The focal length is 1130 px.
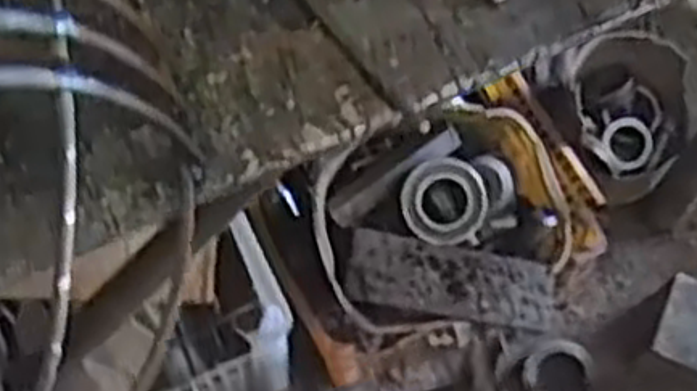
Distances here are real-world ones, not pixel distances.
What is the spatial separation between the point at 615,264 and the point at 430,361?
0.863 ft

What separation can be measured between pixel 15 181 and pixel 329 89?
0.420ft

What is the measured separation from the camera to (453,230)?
3.831ft

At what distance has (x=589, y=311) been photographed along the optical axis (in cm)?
134.3

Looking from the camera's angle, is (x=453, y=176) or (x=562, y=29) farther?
(x=453, y=176)

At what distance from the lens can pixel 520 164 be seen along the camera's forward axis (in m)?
1.19

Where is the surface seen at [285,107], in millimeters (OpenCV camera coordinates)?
(-25, -35, 450)

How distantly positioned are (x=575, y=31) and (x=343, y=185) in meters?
0.71

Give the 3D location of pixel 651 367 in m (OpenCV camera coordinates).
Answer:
(0.333, 0.190, 1.246)

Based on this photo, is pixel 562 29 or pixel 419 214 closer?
pixel 562 29

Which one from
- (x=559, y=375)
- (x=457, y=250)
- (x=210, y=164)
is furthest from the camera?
(x=559, y=375)

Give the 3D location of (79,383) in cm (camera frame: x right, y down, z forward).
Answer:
(-26.5, 18.5, 109.9)

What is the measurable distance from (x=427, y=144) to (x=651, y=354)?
0.35m

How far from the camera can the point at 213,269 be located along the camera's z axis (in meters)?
1.09

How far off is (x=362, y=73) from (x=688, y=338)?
2.888 ft

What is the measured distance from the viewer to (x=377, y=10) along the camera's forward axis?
1.546 ft

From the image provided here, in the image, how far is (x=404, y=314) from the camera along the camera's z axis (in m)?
1.16

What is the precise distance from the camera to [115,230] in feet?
1.39

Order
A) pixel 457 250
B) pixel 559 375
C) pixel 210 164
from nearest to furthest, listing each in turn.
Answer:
pixel 210 164
pixel 457 250
pixel 559 375

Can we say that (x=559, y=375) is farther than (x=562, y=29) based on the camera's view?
Yes

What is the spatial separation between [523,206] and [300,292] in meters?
0.26

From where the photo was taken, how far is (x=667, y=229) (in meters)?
1.33

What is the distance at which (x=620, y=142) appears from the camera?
4.260ft
